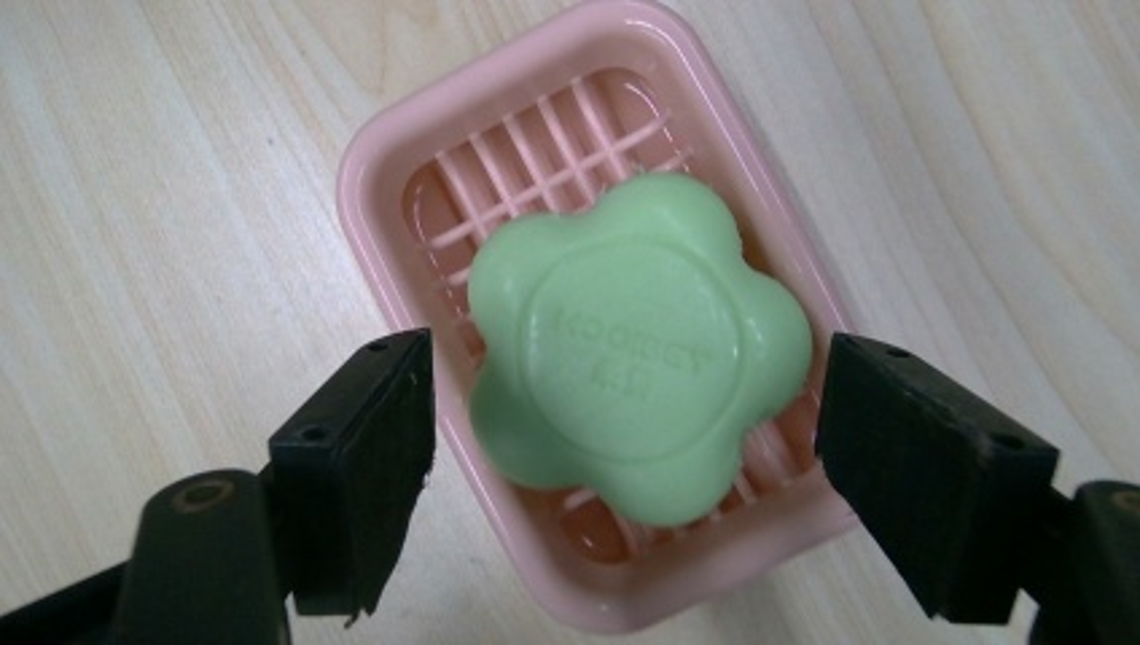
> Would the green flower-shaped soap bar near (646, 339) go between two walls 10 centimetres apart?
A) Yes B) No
A) Yes
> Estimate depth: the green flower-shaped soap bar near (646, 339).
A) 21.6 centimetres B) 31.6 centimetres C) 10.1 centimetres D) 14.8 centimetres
C) 10.1 centimetres
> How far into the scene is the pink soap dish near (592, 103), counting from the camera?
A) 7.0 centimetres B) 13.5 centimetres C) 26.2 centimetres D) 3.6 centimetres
B) 13.5 centimetres
